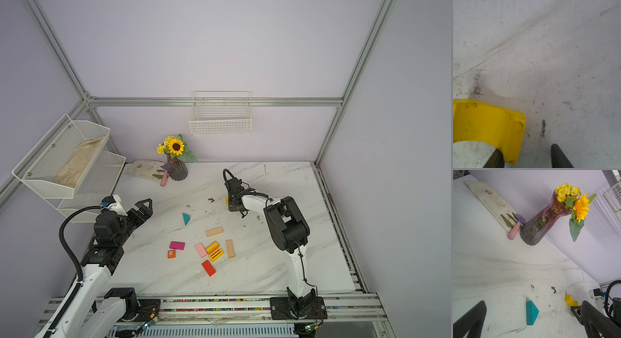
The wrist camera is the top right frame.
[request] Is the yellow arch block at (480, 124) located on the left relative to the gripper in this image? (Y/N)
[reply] Y
